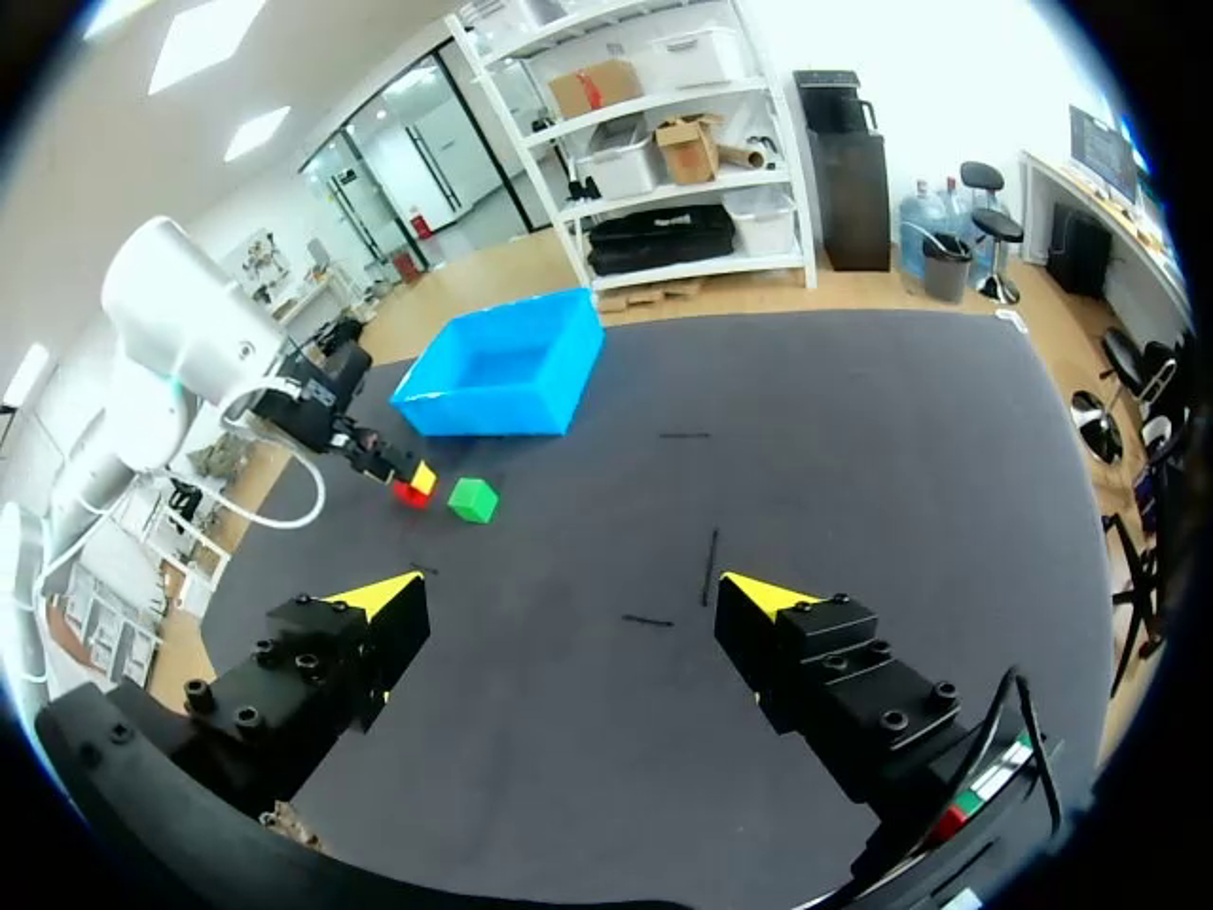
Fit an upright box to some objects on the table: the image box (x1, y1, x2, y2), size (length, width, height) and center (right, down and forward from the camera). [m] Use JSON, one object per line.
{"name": "green cube", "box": [447, 478, 498, 523], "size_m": [0.033, 0.032, 0.028], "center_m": [-0.122, 0.047, 0.362]}

